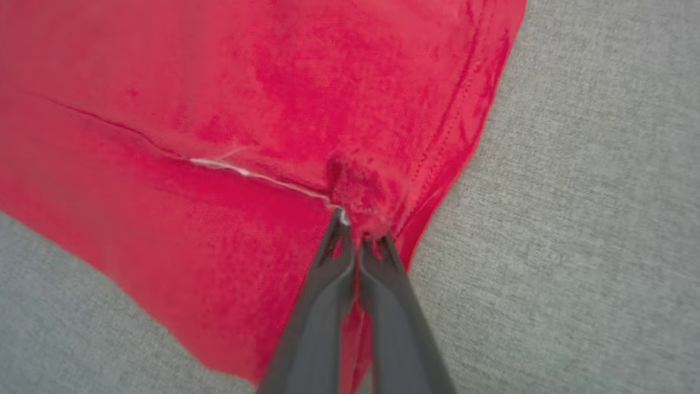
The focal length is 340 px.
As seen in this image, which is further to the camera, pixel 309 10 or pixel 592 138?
pixel 309 10

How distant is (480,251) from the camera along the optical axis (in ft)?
0.40

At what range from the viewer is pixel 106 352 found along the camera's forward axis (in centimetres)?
14.1

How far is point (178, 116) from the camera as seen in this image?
0.507 ft

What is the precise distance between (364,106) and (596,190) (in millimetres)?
91

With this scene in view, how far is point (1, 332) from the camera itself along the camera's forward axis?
157 mm

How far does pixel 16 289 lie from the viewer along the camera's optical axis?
0.16 metres

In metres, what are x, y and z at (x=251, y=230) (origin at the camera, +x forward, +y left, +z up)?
(0.135, 0.040, -0.014)

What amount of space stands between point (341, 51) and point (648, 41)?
128 millimetres

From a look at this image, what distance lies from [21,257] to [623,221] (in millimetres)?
263

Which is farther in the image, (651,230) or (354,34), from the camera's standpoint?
(354,34)

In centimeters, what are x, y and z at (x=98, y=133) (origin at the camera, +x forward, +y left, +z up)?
(15.9, 12.3, 3.1)

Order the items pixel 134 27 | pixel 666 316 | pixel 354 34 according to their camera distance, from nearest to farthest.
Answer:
1. pixel 666 316
2. pixel 354 34
3. pixel 134 27

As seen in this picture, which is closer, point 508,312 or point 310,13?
point 508,312

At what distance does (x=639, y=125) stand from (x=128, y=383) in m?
0.23

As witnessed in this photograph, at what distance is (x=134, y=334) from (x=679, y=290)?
7.90 inches

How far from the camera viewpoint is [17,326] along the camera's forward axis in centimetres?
15.5

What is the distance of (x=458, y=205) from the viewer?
12.7cm

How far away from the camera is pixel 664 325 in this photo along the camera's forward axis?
0.348ft

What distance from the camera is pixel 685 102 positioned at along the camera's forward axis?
0.410 ft

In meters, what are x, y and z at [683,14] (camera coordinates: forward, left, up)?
(0.137, -0.143, 0.078)

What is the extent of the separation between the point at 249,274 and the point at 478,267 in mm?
85

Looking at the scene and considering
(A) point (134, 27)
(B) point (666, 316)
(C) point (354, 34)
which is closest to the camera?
(B) point (666, 316)
